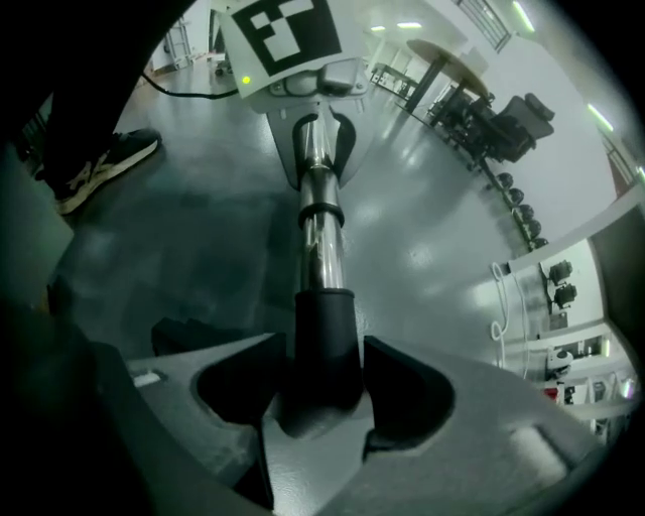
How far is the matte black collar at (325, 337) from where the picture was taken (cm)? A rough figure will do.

About 8 cm from the camera.

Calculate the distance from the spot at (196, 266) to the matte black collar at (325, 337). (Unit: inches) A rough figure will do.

Somewhere around 7 in.

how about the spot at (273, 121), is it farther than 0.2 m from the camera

No

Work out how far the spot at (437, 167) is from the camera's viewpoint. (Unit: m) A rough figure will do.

Roughly 0.51 m.

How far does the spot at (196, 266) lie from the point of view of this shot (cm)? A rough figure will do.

Maybe 15 cm.

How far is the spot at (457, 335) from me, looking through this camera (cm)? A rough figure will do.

22 cm from the camera.

